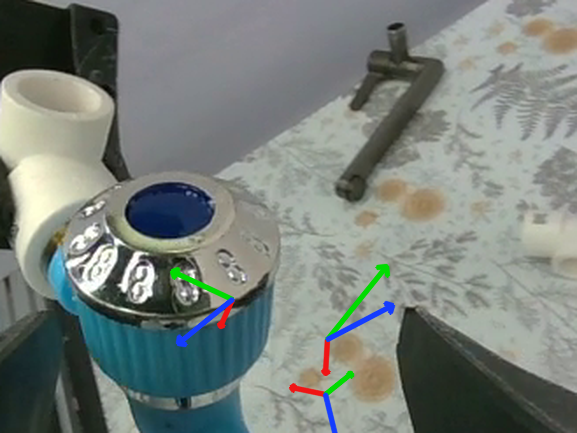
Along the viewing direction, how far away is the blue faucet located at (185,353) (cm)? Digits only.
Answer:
13.8
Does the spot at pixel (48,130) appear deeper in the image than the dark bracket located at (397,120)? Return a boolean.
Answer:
false
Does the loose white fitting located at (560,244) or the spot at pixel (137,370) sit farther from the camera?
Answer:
loose white fitting located at (560,244)
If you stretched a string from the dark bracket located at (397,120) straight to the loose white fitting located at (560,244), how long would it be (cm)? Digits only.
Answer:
24.1
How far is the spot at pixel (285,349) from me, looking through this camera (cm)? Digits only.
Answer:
60.0
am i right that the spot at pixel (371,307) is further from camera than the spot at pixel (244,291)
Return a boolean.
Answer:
true
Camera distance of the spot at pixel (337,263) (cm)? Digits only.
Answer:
64.3
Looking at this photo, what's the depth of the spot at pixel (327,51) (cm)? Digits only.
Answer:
85.0
